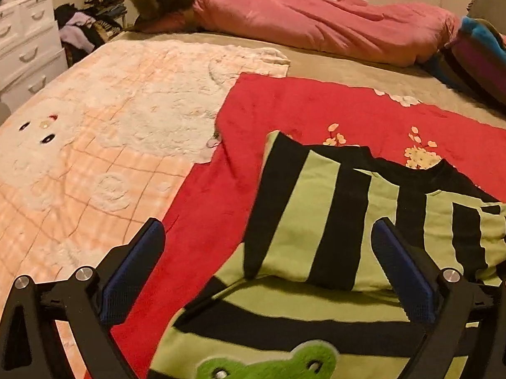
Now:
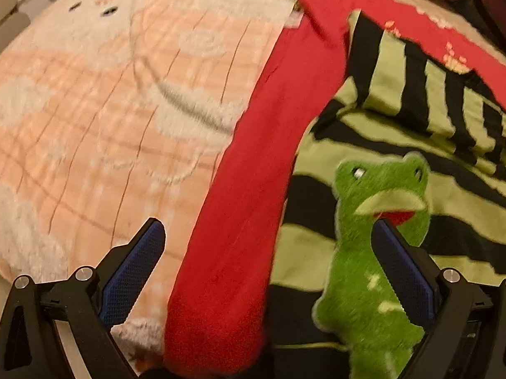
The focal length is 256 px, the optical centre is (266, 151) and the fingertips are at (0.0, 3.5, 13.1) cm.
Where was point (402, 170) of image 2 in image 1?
[280, 371]
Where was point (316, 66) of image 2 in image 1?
[216, 220]
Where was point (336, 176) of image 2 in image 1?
[196, 374]
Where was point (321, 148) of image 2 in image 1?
[185, 342]
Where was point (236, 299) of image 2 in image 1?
out of view
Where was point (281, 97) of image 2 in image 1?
[162, 273]
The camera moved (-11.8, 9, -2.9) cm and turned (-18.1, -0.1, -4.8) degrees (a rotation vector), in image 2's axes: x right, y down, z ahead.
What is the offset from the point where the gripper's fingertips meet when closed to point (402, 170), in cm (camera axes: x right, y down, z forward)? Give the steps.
Same point in image 1: (280, 371)
Lens distortion: too large to triangulate
Estimated depth ≈ 19.8 cm
Right of the camera ≈ 11.7 cm
Down from the camera ≈ 1.6 cm
From the fingertips = (right, down, depth) - fingertips = (11.7, 1.6, 19.8) - (0.0, 3.5, 13.1) = (11.7, -1.9, 6.7) cm
Between the fingers? no
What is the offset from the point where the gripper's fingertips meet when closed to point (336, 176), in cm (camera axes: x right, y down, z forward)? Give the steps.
Same point in image 1: (196, 374)
Lens distortion: too large to triangulate
Estimated depth ≈ 19.8 cm
Right of the camera ≈ 5.6 cm
Down from the camera ≈ 2.0 cm
From the fingertips = (right, down, depth) - fingertips = (5.6, 2.0, 19.8) - (0.0, 3.5, 13.1) = (5.6, -1.5, 6.7) cm
Between the fingers? no
